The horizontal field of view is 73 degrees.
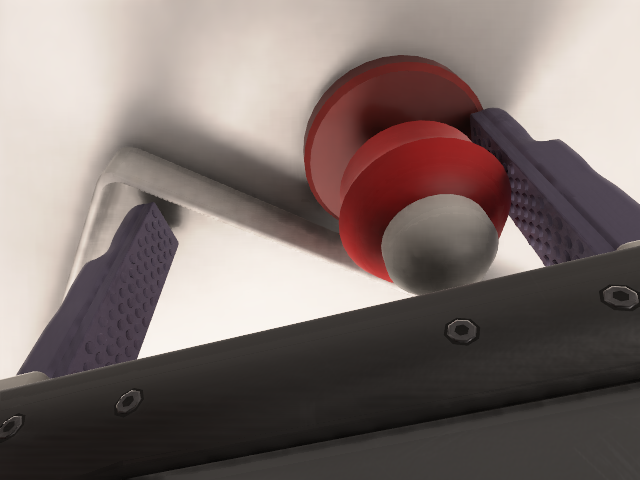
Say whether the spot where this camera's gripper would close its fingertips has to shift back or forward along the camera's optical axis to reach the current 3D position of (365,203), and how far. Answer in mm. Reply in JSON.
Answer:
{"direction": "back", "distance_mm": 43}

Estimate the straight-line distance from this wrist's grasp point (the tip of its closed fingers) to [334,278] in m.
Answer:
0.053

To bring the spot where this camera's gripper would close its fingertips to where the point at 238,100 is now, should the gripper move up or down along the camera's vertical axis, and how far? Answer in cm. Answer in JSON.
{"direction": "up", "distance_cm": 2.6}

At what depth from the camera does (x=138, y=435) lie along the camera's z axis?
0.060 metres

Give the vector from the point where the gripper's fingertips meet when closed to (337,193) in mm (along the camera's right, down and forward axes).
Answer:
(9, 3, 3)

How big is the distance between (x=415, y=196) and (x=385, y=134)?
2.3cm

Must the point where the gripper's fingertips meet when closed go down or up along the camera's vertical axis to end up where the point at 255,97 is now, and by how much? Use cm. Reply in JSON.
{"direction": "up", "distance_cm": 2.7}

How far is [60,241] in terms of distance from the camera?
0.170m

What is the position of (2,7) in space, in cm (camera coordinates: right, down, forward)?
(-9.0, -6.6, 12.1)

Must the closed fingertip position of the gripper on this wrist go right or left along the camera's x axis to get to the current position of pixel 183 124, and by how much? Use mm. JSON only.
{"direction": "left", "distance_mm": 43}

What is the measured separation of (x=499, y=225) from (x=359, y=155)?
4.2 centimetres

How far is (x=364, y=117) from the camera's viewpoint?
5.42 inches

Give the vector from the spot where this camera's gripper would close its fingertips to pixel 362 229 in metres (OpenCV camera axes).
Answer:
(0.014, 0.017, -0.040)

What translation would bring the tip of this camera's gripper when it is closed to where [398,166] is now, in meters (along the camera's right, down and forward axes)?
(0.022, 0.002, -0.047)

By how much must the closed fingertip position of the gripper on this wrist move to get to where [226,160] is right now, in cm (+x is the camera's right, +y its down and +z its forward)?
(-3.1, -0.9, 0.3)

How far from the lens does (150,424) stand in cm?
6.1

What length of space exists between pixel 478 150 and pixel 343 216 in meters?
0.038

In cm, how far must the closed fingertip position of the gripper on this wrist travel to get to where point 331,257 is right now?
2.8

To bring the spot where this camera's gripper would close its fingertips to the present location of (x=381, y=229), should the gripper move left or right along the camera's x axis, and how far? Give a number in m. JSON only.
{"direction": "right", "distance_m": 0.018}

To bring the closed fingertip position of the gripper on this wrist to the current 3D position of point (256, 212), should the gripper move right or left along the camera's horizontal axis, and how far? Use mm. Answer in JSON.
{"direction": "left", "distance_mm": 20}
